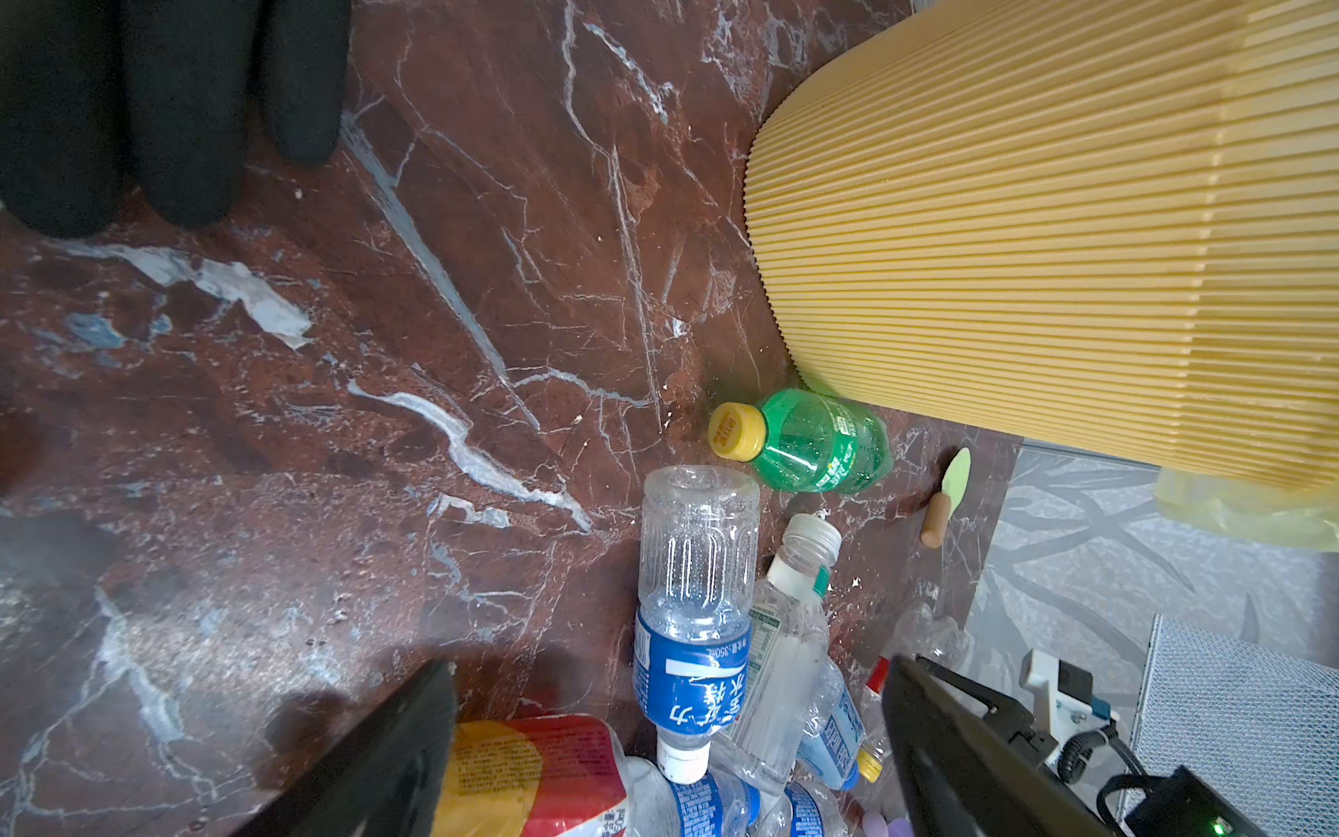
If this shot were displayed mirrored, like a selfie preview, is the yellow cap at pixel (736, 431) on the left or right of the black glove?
left
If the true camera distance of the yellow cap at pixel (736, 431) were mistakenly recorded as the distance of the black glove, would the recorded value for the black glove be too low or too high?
too high
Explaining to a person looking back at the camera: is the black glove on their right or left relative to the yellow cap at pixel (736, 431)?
right
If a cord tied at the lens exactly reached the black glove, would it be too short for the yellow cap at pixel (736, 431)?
yes
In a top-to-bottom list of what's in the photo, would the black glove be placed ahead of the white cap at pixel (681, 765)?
yes
